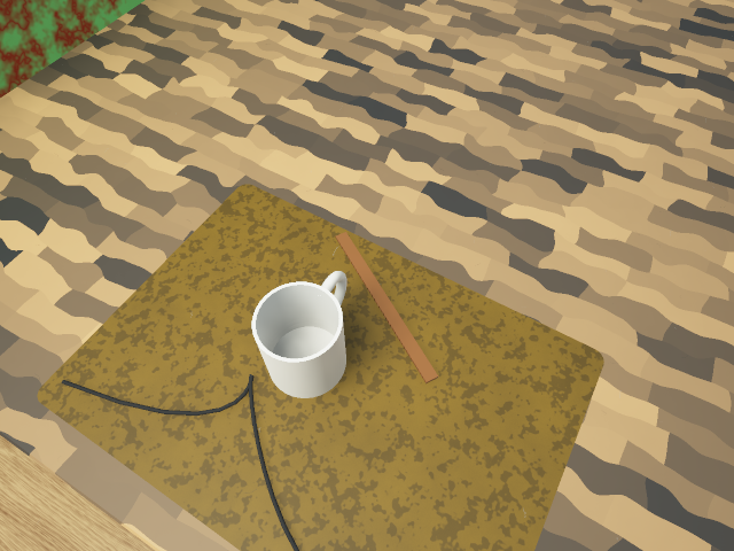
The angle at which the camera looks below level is 57°.
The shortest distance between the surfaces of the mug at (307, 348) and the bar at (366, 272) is 0.037m.
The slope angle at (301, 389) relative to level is 90°.
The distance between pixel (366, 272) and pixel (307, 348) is 0.102m.
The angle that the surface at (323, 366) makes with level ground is 90°.
